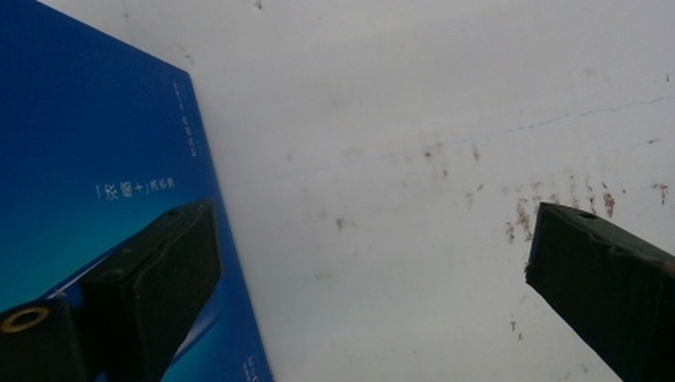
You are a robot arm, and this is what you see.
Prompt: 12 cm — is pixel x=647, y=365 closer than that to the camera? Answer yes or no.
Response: yes

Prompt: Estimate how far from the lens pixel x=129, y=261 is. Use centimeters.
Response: 6.3 cm

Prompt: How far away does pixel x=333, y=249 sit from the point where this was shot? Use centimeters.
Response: 24.7 cm

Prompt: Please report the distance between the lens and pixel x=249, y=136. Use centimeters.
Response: 24.0 cm

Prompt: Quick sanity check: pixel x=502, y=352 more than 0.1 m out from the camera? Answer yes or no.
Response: yes

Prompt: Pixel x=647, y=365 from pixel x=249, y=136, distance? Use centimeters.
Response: 22.4 cm

